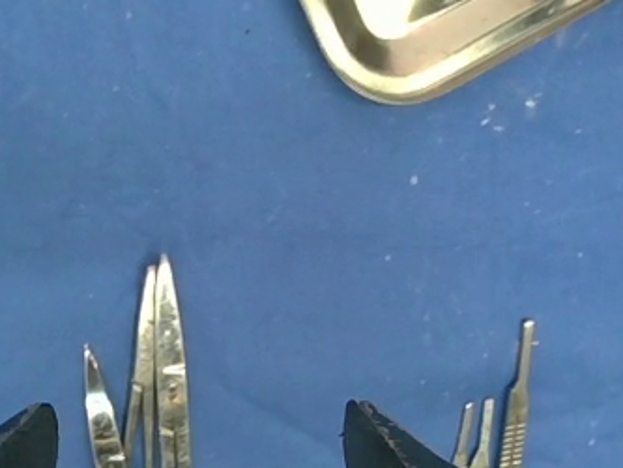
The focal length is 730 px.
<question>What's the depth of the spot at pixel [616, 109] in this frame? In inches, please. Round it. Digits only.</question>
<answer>12</answer>
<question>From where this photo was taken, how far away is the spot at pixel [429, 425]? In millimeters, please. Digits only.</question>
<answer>292</answer>
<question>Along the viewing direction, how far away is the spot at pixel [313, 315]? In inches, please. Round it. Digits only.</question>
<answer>11</answer>
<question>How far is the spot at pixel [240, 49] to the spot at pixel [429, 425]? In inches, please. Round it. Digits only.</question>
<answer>6</answer>
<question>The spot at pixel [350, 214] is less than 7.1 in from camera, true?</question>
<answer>no</answer>
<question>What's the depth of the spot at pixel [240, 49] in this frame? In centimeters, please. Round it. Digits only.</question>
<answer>24</answer>
